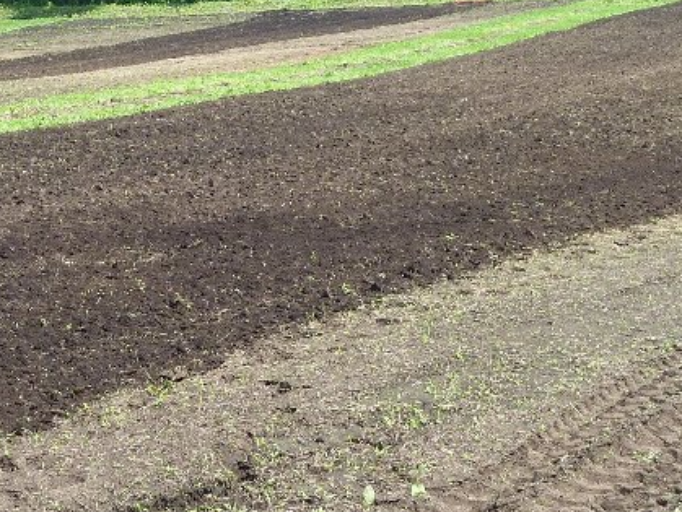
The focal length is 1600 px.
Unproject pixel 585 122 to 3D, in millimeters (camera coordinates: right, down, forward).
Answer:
(3761, -2076, 25087)

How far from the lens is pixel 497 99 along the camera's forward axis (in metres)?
28.1

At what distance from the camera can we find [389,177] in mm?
20200

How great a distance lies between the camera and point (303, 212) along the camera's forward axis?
58.9ft

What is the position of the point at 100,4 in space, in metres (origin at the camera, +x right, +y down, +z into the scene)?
(-9.42, -9.89, 61.74)

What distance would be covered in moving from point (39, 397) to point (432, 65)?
967 inches

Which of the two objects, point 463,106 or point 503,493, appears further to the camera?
point 463,106

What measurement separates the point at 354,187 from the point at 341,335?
6.62 m

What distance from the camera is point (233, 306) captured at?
13.9m

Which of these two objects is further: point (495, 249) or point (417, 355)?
point (495, 249)

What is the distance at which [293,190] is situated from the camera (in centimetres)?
1929

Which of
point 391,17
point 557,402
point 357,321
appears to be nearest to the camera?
point 557,402

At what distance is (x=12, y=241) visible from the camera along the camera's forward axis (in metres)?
16.3

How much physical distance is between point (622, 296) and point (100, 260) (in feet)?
16.3

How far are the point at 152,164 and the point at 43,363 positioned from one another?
30.3 feet

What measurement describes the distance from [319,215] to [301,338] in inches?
196

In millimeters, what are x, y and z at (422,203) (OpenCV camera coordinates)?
(925, -601, 18462)

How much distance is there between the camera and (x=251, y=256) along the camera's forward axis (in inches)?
621

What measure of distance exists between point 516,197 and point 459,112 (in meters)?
7.67

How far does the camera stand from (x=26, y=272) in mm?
15039

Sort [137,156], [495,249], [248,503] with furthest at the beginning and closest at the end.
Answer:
1. [137,156]
2. [495,249]
3. [248,503]

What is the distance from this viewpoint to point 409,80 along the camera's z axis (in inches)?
1253

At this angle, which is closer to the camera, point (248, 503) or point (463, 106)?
point (248, 503)
